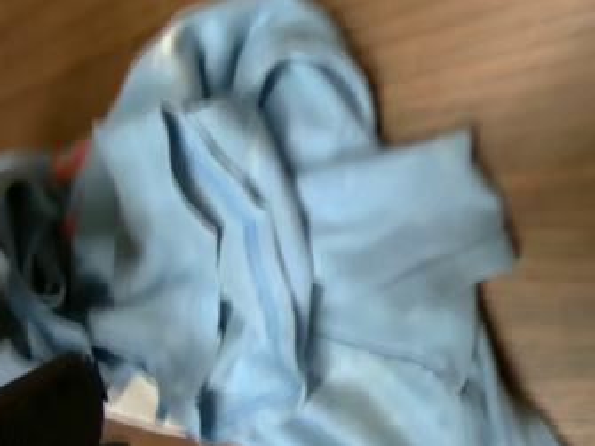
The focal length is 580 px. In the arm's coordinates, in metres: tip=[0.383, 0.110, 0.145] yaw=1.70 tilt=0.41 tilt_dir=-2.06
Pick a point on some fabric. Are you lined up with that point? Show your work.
Fabric: at (292, 246)
Going straight down, the gripper lands at: (488, 193)
Offset right in the picture ≈ -0.075 m
Offset up in the picture ≈ -0.023 m
Picture right, in the arm's axes = (cos(yaw), sin(yaw)) = (cos(1.70), sin(1.70)) = (-0.129, 0.992)
Picture up, in the arm's axes = (-sin(yaw), cos(yaw)) = (-0.992, -0.129)
Move = offset right × picture right + offset up × picture up = -0.075 × (-0.129, 0.992) + (-0.023) × (-0.992, -0.129) = (0.032, -0.071) m
Goal = tip + move = (0.383, 0.110) + (0.032, -0.071) = (0.415, 0.039) m
Distance to move = √(0.032² + (-0.071)²) = 0.078 m
Lined up (within 0.02 m)? 0.078 ≥ 0.02, so no
